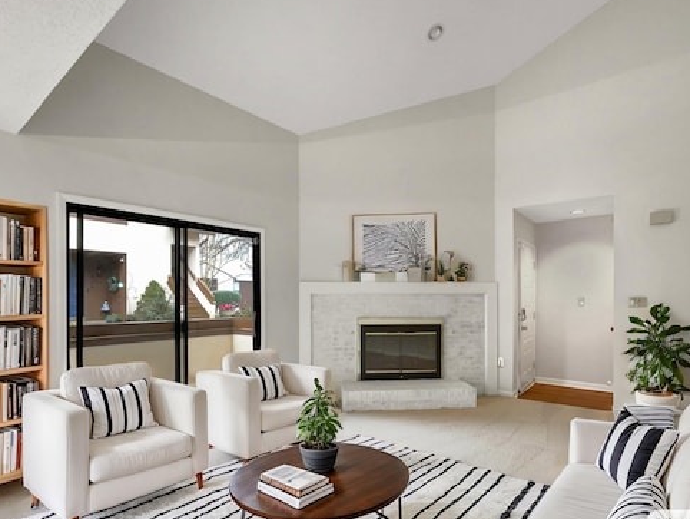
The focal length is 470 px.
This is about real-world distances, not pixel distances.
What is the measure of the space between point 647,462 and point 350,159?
15.3ft

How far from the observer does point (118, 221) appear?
13.3ft

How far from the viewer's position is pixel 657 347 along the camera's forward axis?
13.6 feet

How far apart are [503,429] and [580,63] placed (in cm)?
381

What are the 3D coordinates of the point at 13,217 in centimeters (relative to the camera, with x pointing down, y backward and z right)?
(-30, -344, -237)

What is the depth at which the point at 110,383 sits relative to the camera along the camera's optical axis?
3.07 metres

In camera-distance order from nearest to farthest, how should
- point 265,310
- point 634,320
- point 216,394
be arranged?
point 216,394
point 634,320
point 265,310

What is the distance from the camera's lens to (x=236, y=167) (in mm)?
5113

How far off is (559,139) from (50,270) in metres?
4.95

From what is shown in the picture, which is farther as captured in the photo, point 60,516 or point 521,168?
point 521,168

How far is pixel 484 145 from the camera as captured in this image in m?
5.69

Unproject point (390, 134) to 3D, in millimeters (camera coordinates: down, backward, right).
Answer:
(-1526, -5850, 554)

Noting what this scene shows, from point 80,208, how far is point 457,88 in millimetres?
4180

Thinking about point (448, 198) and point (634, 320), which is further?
point (448, 198)

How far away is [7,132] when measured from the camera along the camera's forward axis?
3321 millimetres

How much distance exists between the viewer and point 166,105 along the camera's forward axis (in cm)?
444

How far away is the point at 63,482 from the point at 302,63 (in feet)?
12.7

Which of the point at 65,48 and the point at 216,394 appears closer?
the point at 65,48

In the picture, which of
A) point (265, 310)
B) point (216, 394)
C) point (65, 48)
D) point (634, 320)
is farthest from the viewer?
point (265, 310)

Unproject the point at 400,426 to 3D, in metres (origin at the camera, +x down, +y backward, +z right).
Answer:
(1.57, -4.37, 0.52)

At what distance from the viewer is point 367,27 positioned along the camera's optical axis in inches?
167

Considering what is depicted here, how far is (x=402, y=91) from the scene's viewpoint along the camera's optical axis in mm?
5397

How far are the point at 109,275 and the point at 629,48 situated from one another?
5267 millimetres
